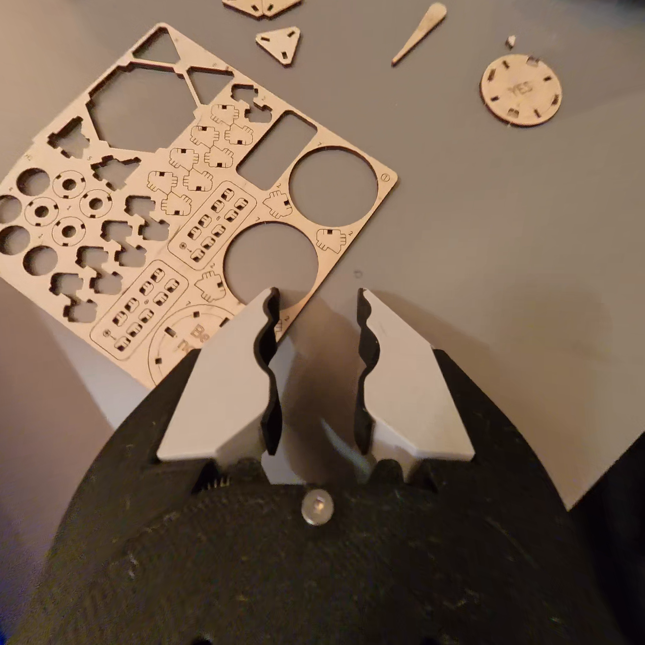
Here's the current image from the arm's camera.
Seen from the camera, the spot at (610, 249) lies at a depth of 16 centimeters.
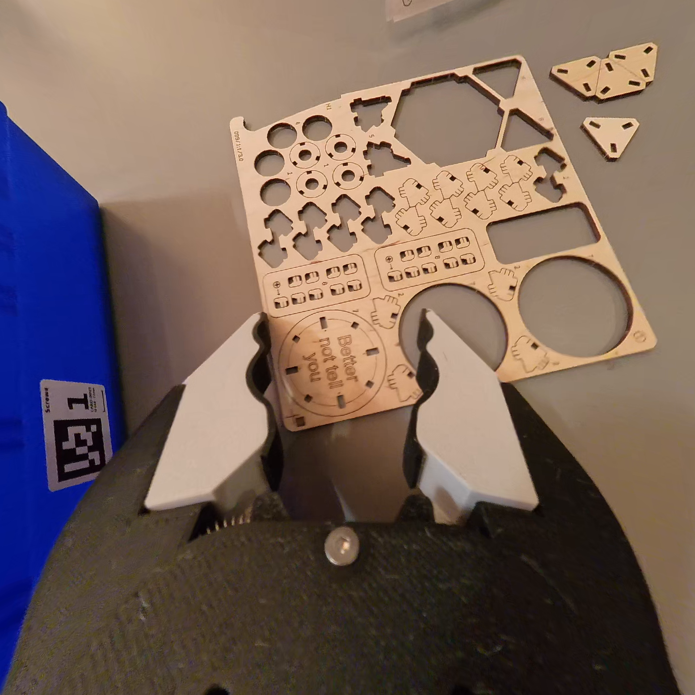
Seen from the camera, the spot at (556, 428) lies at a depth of 14 centimeters.
